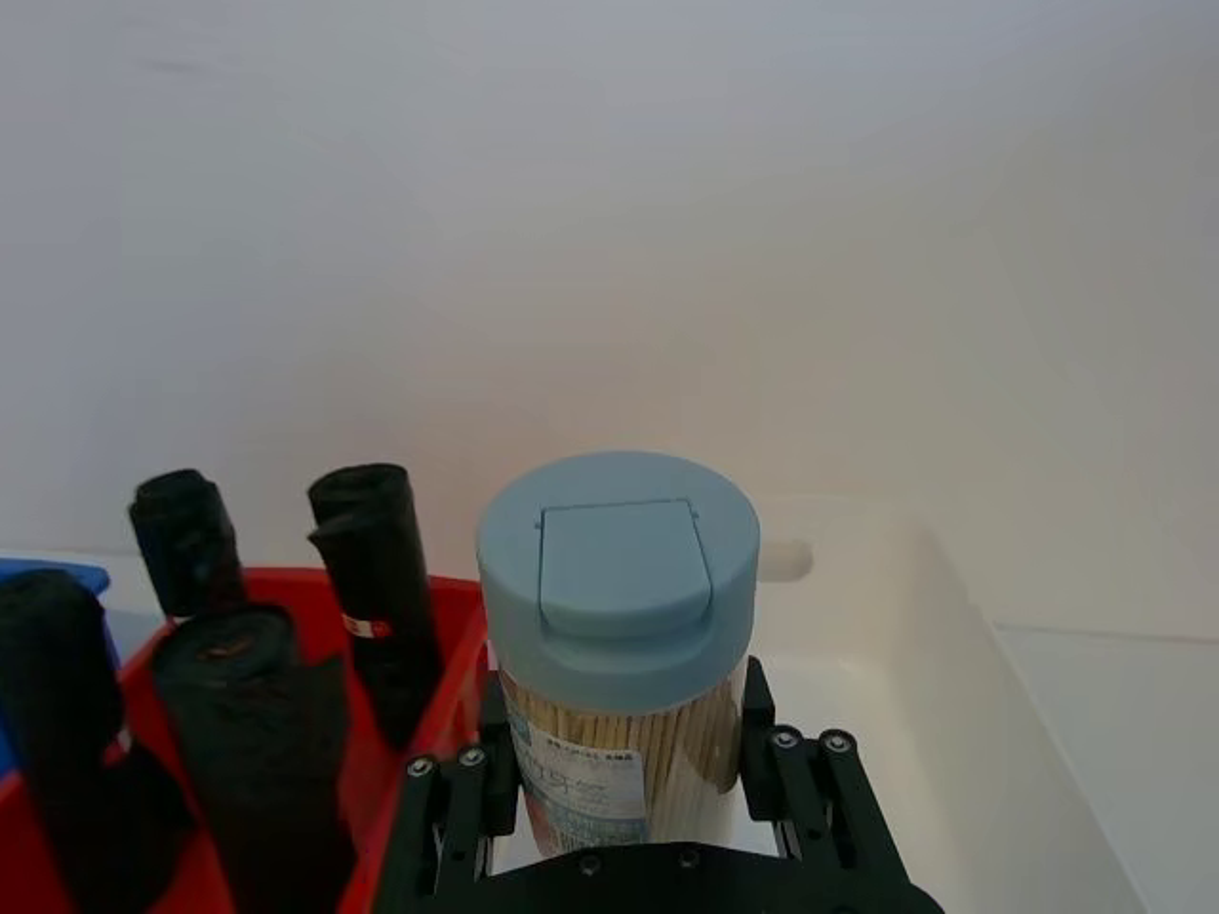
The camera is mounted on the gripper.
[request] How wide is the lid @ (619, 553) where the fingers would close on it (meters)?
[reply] 0.041
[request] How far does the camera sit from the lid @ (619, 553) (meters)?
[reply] 0.113
